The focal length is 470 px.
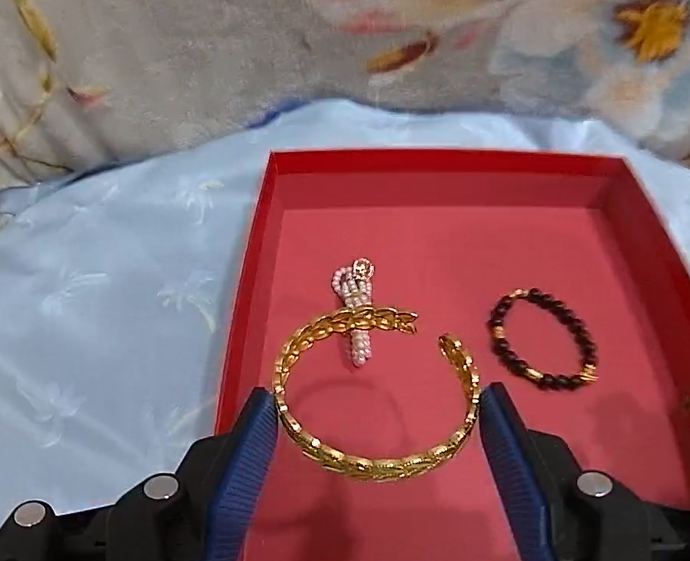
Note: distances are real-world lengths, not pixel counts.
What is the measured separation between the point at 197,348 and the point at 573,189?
10.62 inches

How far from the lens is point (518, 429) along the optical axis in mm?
93

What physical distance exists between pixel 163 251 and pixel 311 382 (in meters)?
0.148

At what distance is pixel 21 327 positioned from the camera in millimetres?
256

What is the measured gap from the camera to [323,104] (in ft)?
1.153

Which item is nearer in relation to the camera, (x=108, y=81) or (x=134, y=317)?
(x=134, y=317)

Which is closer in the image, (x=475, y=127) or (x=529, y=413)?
(x=529, y=413)

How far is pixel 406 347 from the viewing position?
249 millimetres

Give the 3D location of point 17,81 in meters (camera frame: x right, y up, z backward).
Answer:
(-0.293, 0.172, -0.317)

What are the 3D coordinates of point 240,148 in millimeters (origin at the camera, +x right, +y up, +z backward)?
(-83, 104, -359)

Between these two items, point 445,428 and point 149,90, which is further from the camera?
point 149,90

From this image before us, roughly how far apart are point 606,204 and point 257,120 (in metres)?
0.283

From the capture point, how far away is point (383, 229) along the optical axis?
0.305 meters

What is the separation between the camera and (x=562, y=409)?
0.722 ft

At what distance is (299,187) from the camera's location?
30.7 centimetres

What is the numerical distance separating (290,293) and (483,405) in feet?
0.575

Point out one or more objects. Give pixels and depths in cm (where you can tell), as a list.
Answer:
- dark bead bracelet (539, 345)
- gold open bangle (313, 433)
- red tray (637, 240): 26.6 cm

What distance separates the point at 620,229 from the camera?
0.936 feet
